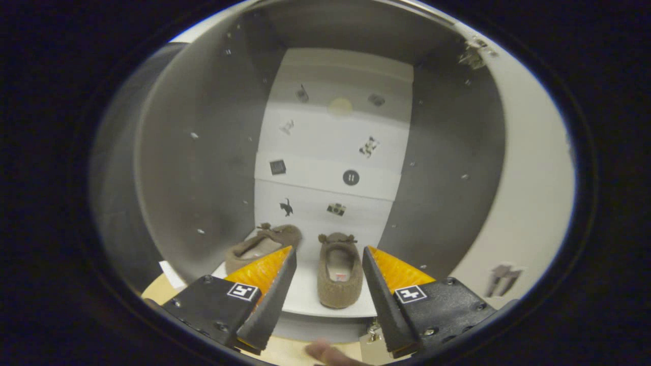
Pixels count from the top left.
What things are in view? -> Two brown slippers, a white surface with small dark pictures on it, dark grey side panels, and two gripper jaws with orange parts and black-and-white markers.
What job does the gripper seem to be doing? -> It seems to be handling or arranging a pair of shoes on a white surface.
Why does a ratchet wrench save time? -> It turns a fastener in one direction and swings back freely, so it need not be lifted off and reset.
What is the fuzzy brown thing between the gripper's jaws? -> A slipper
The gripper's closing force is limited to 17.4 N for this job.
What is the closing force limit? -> The closing force is limited to 17.4 N.
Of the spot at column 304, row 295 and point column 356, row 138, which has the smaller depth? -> The spot at column 304, row 295.
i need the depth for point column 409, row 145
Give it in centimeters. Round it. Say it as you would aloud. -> Thirty-two centimetres.
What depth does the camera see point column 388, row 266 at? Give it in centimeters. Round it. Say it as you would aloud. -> Eleven centimetres.
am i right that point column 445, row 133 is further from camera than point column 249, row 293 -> Yes.
